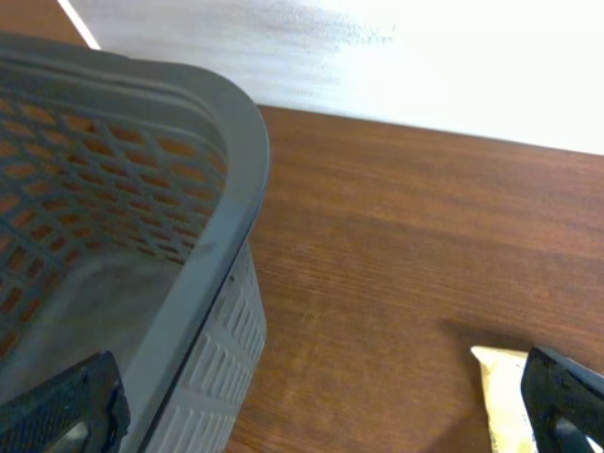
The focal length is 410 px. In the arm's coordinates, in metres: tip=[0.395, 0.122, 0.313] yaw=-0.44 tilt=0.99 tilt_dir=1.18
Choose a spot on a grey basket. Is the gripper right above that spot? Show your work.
Grey basket: at (106, 268)
Spot straight below the gripper: (348, 441)
Offset right in the picture ≈ -0.254 m
Offset up in the picture ≈ 0.162 m
Picture right, in the arm's axes = (cos(yaw), sin(yaw)) = (cos(-0.44), sin(-0.44)) = (0.905, -0.426)
Picture up, in the arm's axes = (-sin(yaw), cos(yaw)) = (0.426, 0.905)
Move = offset right * picture right + offset up * picture up = -0.254 * (0.905, -0.426) + 0.162 * (0.426, 0.905) = (-0.161, 0.255) m
Target = tip + move = (0.395, 0.122) + (-0.161, 0.255) = (0.234, 0.377) m
Length of the move = sqrt((-0.161)^2 + 0.255^2) = 0.302 m
Lined up (within 0.02 m)? 0.302 >= 0.02, so no
